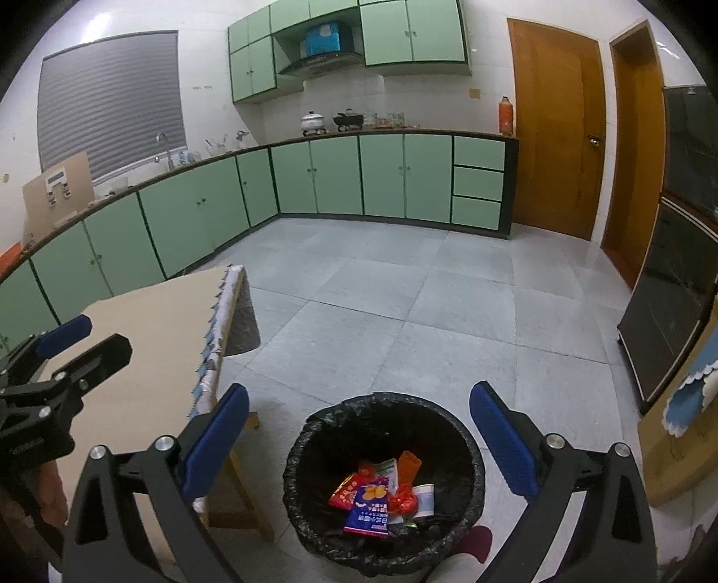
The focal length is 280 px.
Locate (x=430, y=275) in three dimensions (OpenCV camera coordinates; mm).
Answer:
(393, -172, 1508)

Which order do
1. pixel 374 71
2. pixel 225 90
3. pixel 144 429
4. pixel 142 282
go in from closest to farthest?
1. pixel 144 429
2. pixel 142 282
3. pixel 374 71
4. pixel 225 90

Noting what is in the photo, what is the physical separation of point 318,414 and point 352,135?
6.949 ft

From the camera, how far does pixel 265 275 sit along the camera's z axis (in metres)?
1.677

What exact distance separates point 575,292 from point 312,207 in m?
2.273

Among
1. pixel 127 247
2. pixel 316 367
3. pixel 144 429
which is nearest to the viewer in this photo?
pixel 144 429

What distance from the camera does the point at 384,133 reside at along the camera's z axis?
1807 millimetres

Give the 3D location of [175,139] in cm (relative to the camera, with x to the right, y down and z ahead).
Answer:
(-171.3, -154.2, 176.4)

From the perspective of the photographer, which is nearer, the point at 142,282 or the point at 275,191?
the point at 142,282

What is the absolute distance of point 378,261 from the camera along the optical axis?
169.4 centimetres

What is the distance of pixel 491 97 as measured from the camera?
168.3 cm

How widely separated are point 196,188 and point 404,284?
1695 mm

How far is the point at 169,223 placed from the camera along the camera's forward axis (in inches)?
61.83

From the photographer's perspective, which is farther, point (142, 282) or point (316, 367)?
point (142, 282)

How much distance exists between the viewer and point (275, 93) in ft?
7.064

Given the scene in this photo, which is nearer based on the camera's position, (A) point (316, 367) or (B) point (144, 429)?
(B) point (144, 429)

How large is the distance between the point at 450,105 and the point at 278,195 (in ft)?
6.201

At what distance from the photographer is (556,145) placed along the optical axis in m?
1.664

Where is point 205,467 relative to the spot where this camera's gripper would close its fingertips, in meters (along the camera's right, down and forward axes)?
(-0.055, 0.020, -0.057)

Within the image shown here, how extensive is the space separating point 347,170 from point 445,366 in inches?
72.12

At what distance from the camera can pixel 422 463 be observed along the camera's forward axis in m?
0.540

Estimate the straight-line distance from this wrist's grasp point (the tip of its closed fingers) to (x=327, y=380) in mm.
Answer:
874

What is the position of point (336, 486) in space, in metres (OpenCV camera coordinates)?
(-0.053, 0.399, 0.515)

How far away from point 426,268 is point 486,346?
26.61 inches

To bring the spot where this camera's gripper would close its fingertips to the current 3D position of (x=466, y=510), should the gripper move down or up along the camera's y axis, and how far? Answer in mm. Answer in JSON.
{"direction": "down", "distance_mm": 291}

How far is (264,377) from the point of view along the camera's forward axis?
986 mm

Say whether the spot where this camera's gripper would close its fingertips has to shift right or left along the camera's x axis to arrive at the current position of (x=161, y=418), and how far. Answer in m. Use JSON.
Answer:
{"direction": "left", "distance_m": 0.250}
